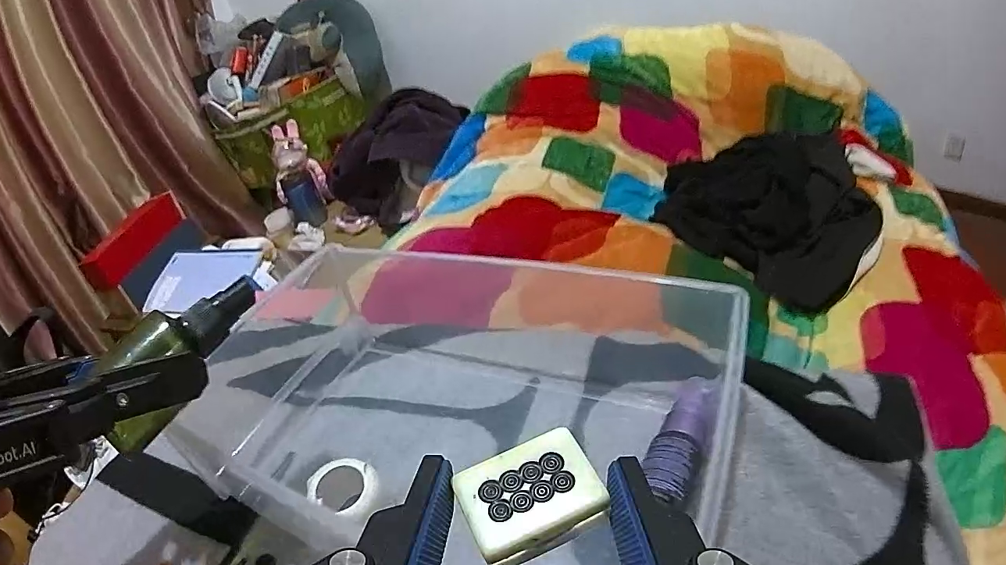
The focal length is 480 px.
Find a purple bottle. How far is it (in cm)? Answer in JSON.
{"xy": [679, 439], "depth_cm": 20.3}
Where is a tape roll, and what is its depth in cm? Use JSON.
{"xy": [341, 485], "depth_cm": 21.3}
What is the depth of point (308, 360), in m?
0.294
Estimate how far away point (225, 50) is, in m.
1.456
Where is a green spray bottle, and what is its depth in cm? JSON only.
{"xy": [158, 338], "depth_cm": 15.2}
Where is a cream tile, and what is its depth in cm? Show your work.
Position in the image: (532, 507)
Opposite edges: (469, 527), (592, 467)
Apparent span = √((592 − 469)² + (527 − 467)²) = 137 px
Actual span ≈ 3.4 cm
Depth = focal length × actual span ÷ apparent span = 480 × 3.4 ÷ 137 = 11.9 cm
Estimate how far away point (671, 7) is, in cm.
121.6
